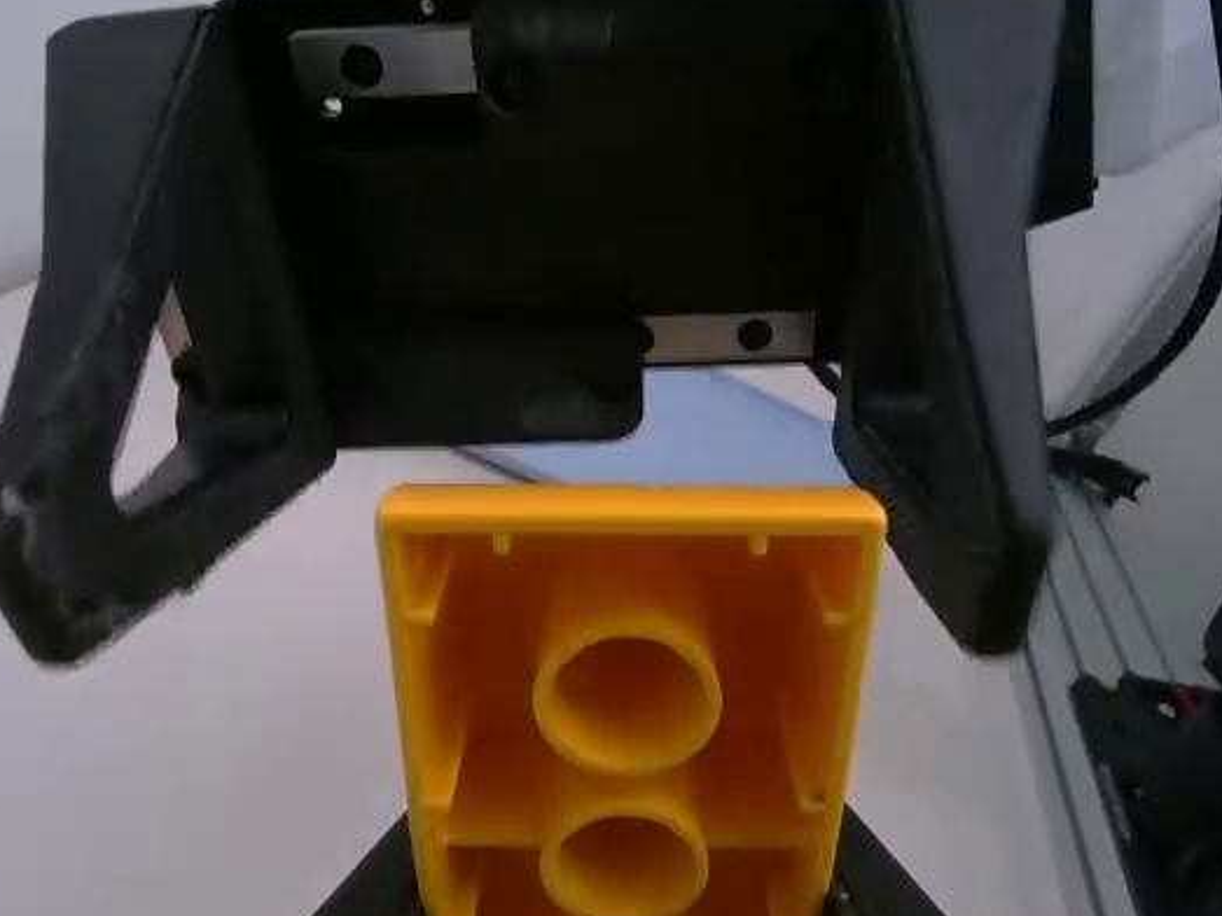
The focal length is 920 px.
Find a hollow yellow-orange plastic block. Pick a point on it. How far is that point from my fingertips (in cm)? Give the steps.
Where the fingertips would meet: pixel (622, 835), depth ≈ 9.5 cm
Hollow yellow-orange plastic block: pixel (632, 660), depth ≈ 7.7 cm
Forward = object depth − fingertip depth = 7.7 − 9.5 = -1.8 cm
Right of the fingertips ≈ 0.1 cm
Down from the fingertips ≈ -2.1 cm
Distance = √(forward² + right² + down²) = √((-1.8)² + 0.1² + (-2.1)²) = 2.8 cm
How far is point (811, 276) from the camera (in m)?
0.143
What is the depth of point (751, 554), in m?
0.071
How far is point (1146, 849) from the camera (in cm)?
46.0
